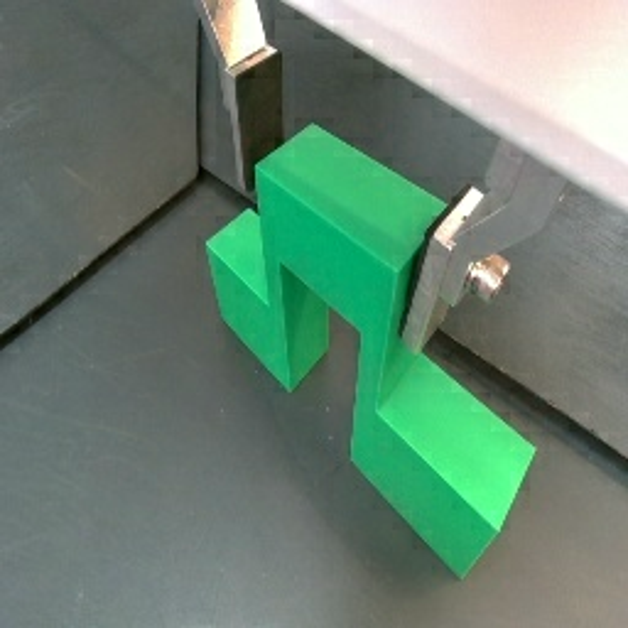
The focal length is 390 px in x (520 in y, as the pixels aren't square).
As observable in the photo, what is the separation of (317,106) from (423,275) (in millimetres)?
167

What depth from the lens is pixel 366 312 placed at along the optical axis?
5.40 inches

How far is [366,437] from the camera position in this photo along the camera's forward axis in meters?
0.17

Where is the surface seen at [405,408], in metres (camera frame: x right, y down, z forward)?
(0.041, 0.028, 0.158)

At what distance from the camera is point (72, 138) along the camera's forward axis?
0.817ft

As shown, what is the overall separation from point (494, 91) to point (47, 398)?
237 mm

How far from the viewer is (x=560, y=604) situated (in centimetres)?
15.5

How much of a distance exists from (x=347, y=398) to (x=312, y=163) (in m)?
0.10

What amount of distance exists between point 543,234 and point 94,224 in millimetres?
270

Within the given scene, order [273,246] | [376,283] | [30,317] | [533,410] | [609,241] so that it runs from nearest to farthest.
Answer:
[376,283], [273,246], [609,241], [533,410], [30,317]

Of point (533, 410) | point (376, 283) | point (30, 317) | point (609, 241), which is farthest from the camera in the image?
point (30, 317)

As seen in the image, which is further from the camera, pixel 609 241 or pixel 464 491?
pixel 609 241

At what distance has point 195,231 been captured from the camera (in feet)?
0.91

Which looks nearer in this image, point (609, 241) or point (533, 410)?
point (609, 241)

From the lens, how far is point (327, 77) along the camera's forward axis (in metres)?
0.25

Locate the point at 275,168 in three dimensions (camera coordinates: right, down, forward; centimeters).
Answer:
(-1.2, -4.3, 14.6)

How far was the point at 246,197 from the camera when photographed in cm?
29.3

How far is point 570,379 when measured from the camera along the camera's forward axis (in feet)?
0.60

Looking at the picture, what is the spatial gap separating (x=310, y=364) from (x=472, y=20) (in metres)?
0.16

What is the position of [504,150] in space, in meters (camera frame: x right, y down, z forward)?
(0.047, -0.029, 0.090)

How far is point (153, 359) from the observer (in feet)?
0.73

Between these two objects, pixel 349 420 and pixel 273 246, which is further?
pixel 349 420

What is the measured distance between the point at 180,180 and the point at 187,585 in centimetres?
21.6
